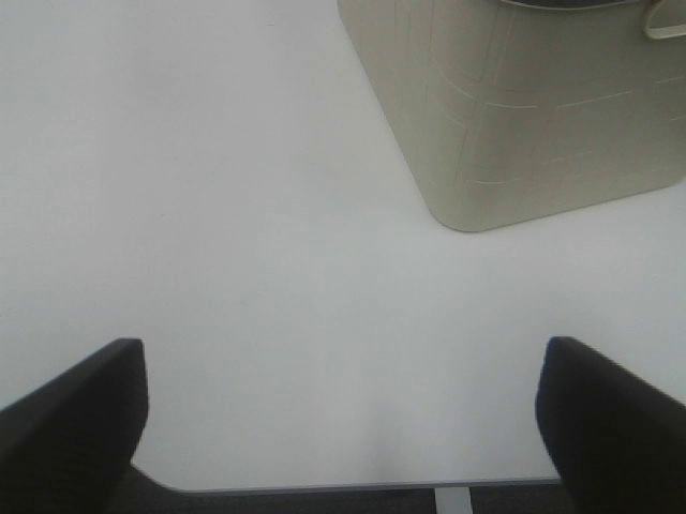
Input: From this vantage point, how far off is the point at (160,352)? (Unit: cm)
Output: 35.1
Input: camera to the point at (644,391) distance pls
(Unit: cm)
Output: 9.4
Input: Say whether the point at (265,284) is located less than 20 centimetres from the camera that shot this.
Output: No.
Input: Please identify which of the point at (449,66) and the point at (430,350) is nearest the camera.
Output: point at (449,66)
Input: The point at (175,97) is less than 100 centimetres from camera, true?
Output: Yes.
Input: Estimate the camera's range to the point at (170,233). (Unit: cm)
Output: 40.2
